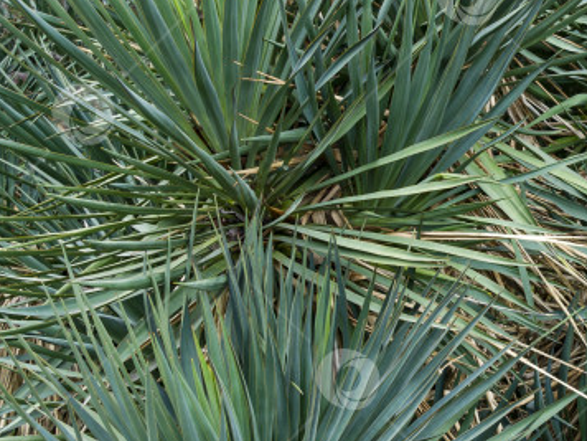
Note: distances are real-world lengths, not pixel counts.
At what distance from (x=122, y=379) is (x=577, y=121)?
85.6 inches

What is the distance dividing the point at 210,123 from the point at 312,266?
1.70 ft

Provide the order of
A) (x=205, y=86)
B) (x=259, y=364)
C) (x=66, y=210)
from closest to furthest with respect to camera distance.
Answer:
(x=259, y=364)
(x=205, y=86)
(x=66, y=210)

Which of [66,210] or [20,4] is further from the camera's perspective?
[66,210]

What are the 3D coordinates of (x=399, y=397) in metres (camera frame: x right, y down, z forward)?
(0.26, 0.43, 2.55)

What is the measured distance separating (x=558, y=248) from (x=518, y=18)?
768mm

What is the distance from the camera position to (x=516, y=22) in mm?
3380

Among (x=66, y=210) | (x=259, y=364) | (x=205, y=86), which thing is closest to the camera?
(x=259, y=364)

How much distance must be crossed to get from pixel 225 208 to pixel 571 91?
1.68 meters

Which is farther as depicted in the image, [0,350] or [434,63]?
[0,350]

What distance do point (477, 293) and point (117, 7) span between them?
52.3 inches

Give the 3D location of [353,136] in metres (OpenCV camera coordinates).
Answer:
(0.19, -0.26, 3.26)

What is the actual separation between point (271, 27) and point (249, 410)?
1234 mm

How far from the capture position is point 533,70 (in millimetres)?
3491

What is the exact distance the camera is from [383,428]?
2.52 meters

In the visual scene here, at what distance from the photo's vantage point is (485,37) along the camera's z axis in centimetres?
339

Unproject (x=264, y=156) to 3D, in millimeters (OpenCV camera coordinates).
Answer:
(-80, -186, 3114)

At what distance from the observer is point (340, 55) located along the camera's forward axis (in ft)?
11.1

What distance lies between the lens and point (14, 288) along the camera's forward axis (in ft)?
10.9

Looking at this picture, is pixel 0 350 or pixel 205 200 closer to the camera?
pixel 205 200

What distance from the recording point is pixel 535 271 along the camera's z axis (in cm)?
327

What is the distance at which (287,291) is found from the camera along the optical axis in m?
2.64

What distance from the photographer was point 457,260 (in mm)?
2993
